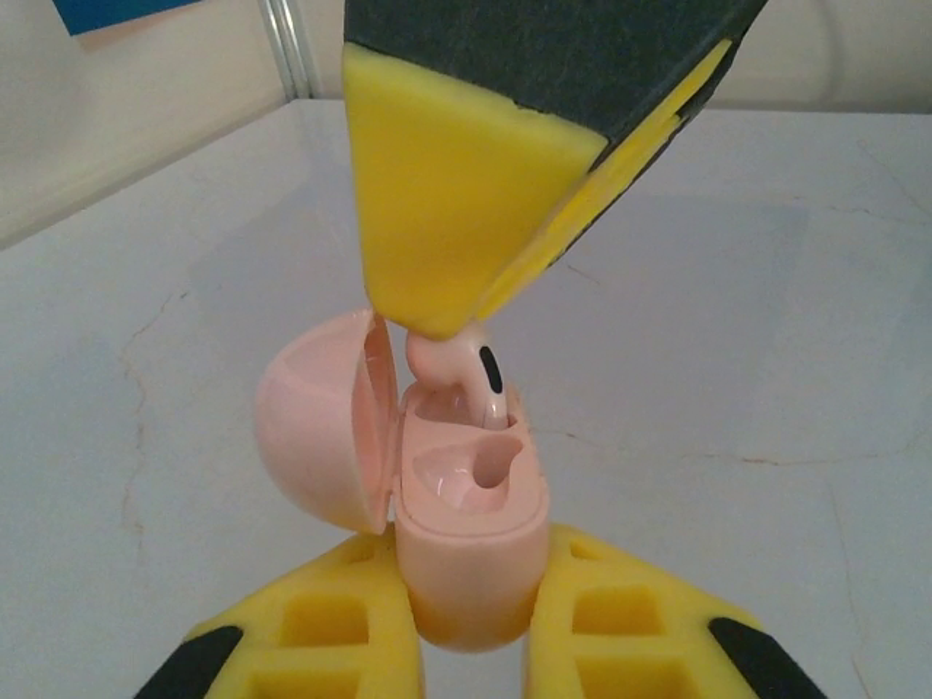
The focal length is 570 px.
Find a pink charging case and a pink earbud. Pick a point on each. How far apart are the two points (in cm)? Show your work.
Pink charging case: at (341, 447), depth ≈ 6.5 cm
Pink earbud: at (457, 363), depth ≈ 8.8 cm
Difference across the image ≈ 1.6 cm
Depth difference = 8.8 - 6.5 = 2.3 cm
Straight-line distance = √(difference across the image² + depth difference²) = √(1.6² + 2.3²) = 2.8 cm
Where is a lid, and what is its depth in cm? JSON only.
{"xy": [328, 392], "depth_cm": 6.8}
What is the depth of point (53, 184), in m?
0.537
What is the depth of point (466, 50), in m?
0.068
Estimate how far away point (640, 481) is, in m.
0.232
